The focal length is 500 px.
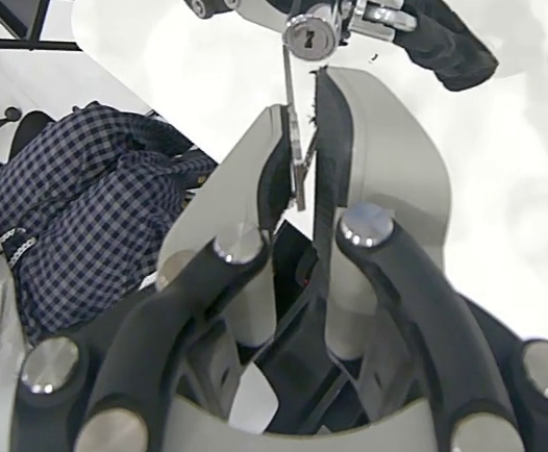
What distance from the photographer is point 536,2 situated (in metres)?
0.366

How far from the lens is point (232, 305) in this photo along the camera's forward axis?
3.34 inches

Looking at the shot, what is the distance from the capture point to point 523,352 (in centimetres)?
7.5

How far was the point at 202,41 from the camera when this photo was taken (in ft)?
1.926

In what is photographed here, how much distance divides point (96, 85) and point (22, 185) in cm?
77.5

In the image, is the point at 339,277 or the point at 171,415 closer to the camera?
the point at 171,415

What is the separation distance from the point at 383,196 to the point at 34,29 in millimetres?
1239

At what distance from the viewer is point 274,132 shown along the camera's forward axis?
12.1cm

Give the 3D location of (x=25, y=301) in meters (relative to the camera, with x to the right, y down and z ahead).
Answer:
(-0.449, 0.131, 0.981)

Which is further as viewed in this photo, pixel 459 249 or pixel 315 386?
pixel 315 386

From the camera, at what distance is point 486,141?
0.425 metres

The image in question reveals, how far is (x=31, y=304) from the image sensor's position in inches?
38.51

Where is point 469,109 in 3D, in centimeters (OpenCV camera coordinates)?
(17.2, -10.0, 42.5)

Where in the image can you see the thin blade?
(294, 129)

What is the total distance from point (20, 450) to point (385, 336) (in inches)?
2.10

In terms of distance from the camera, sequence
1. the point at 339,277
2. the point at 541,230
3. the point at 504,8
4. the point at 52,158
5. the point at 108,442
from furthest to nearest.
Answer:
the point at 52,158
the point at 541,230
the point at 504,8
the point at 339,277
the point at 108,442

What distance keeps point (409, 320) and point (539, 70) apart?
0.391 m

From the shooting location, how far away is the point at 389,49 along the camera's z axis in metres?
0.454
